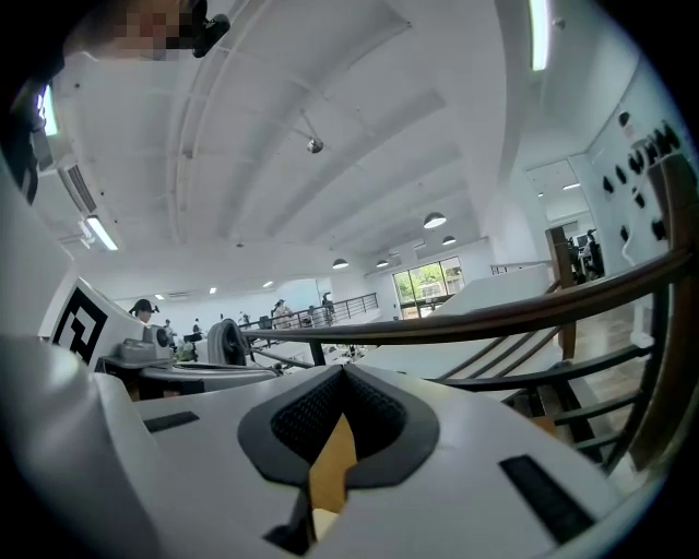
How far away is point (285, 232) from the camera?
4.353m

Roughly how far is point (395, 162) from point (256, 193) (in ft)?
9.300

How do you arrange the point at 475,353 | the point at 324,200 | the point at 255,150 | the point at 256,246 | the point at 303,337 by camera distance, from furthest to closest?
1. the point at 256,246
2. the point at 324,200
3. the point at 255,150
4. the point at 475,353
5. the point at 303,337

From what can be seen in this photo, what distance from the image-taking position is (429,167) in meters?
2.896

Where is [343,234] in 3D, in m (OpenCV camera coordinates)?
(-0.087, -1.619, 5.126)

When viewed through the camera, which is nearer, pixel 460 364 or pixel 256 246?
pixel 460 364

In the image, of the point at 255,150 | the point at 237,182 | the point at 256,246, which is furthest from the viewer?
the point at 256,246

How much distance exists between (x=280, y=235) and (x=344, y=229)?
6.321 feet

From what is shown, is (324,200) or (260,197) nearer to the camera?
(260,197)

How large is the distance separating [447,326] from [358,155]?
10.675 ft

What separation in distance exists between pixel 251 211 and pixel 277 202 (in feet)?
2.097

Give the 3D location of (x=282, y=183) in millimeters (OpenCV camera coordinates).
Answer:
(-1226, -1939, 2756)

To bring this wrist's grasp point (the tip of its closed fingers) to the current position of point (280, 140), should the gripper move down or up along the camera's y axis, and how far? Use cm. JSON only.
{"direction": "up", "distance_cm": 220.2}

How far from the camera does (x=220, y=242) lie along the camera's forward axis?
3618mm

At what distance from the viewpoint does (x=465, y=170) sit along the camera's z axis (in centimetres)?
289.7

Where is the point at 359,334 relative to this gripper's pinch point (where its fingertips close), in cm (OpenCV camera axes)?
(5.9, 13.9, 50.7)

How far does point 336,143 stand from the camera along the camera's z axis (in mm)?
2205

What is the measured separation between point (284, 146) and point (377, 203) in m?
2.622

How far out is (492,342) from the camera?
141.5 centimetres

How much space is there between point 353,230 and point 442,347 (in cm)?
423.8

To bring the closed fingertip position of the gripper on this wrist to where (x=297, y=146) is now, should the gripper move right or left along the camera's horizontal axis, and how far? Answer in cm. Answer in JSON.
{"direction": "left", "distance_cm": 75.7}

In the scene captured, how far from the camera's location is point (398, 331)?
508 millimetres

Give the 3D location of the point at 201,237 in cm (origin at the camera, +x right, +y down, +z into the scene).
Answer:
(-364.4, -119.4, 326.9)

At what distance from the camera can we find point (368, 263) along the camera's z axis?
20.361ft

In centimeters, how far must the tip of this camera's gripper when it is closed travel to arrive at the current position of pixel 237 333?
96.5

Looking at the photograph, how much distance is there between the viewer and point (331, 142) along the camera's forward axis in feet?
7.082

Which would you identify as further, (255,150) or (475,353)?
(255,150)
